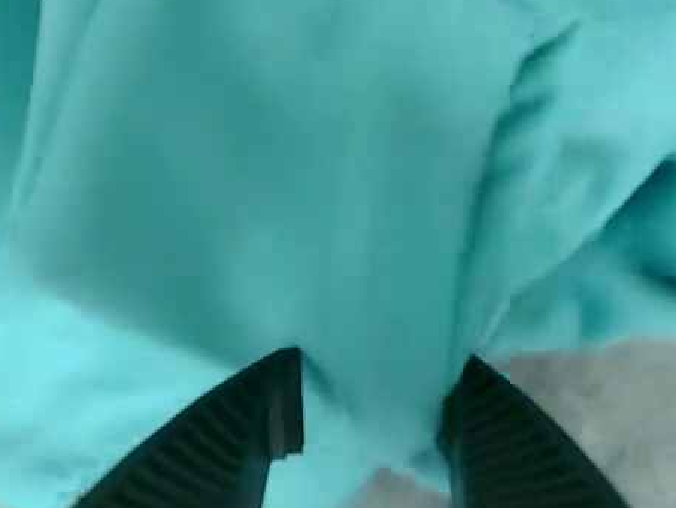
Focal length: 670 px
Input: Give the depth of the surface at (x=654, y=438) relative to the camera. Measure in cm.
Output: Approximately 16.9 cm
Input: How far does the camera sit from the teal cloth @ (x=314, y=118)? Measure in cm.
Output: Approximately 12.5 cm
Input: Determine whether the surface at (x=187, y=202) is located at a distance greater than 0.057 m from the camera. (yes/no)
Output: Yes
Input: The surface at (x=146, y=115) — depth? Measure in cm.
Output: Approximately 12.7 cm
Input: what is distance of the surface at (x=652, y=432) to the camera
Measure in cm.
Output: Approximately 16.9 cm
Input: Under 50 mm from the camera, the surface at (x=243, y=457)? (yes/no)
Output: No
